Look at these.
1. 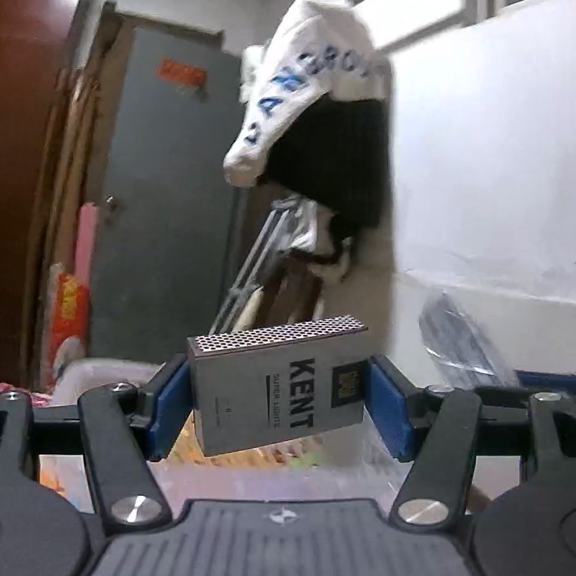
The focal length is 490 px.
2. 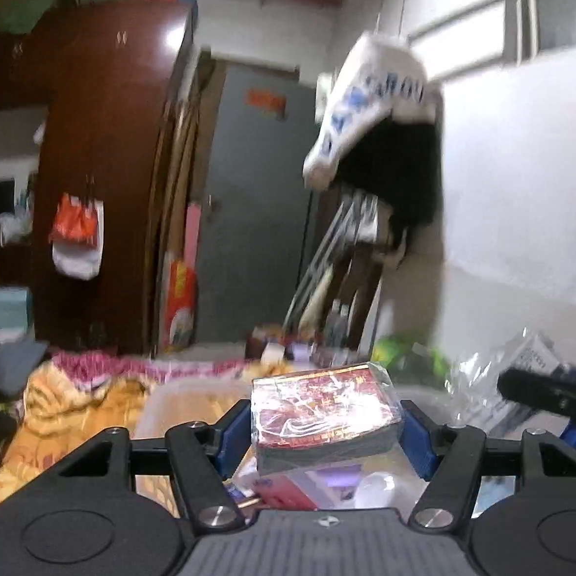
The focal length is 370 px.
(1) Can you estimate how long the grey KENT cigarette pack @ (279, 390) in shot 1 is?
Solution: approximately 5.2 cm
